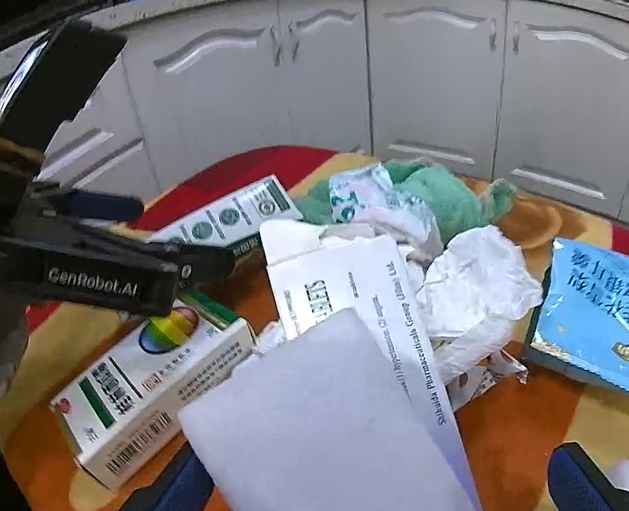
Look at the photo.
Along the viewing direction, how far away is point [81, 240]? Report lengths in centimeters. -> 13.2 cm.
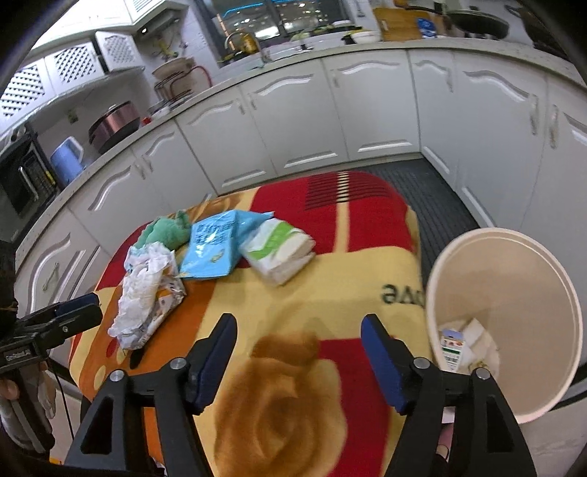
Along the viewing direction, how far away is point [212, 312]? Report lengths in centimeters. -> 21.0 cm.
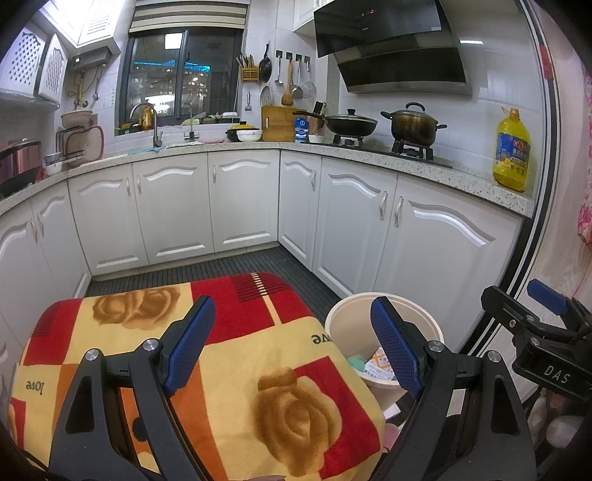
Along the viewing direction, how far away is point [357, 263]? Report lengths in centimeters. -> 95.8 cm.
